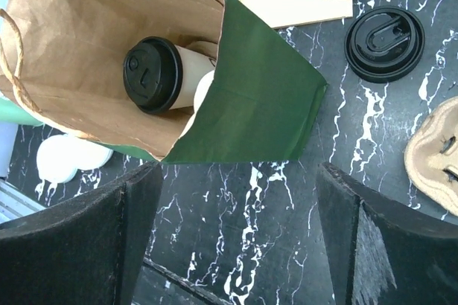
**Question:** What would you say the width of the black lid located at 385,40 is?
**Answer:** 0.086 m

